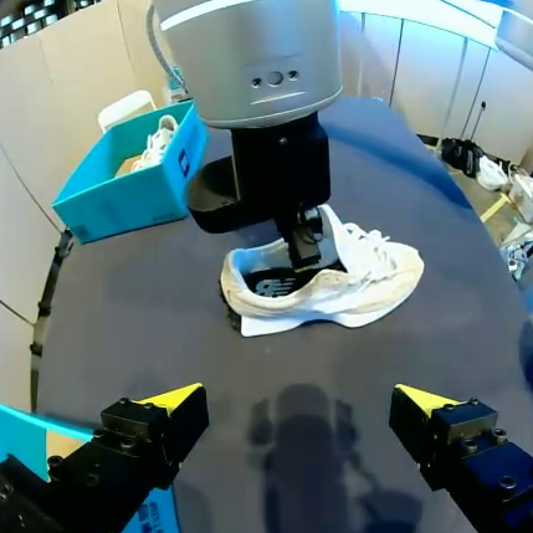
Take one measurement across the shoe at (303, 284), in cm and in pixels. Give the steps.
Real size ~ 23.0 cm
Endpoints: (236, 319), (389, 242)
Size in the image = sqrt((389 - 236)**2 + (319 - 242)**2) = 171 px
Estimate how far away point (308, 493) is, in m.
0.25
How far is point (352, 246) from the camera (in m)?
0.29
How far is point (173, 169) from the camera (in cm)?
41.7
